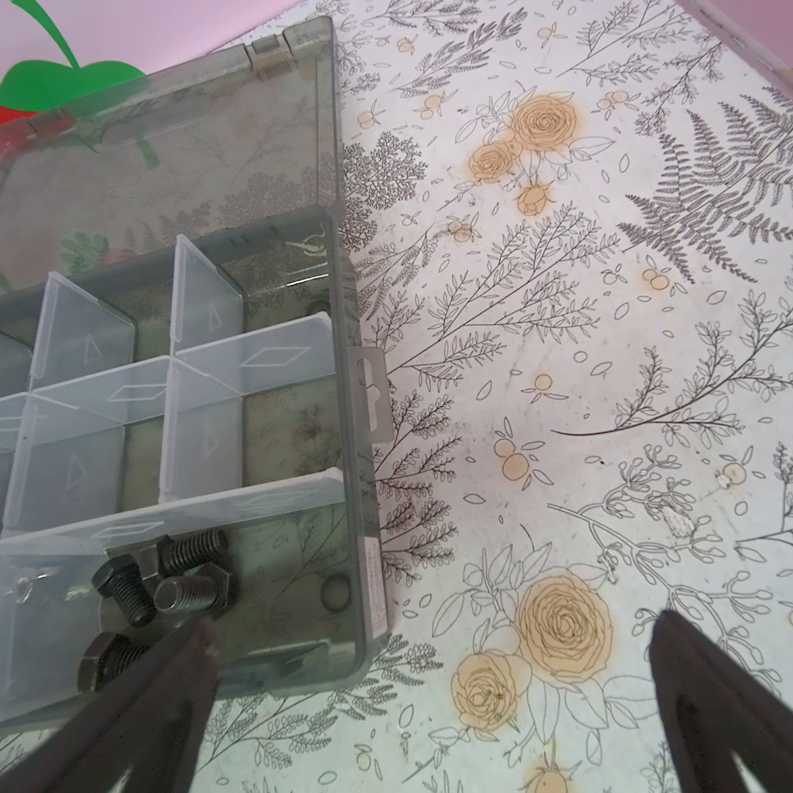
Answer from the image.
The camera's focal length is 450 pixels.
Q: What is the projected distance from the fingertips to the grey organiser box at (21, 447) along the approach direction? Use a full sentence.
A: The remaining forward travel before the fingers are even with the grey organiser box at (21, 447) is 102 millimeters.
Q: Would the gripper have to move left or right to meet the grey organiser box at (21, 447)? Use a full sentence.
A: Aligning the TCP with the grey organiser box at (21, 447) requires a shift to the left.
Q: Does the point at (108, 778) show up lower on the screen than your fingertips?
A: Yes.
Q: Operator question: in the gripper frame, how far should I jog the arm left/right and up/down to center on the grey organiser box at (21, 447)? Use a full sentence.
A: In the gripper's own frame, pointing the fingers straight at the grey organiser box at (21, 447) calls for a shift of 185 millimeters left and 22 millimeters down.
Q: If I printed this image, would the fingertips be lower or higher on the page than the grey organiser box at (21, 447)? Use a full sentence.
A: In the image, the fingertips appear lower than the grey organiser box at (21, 447).
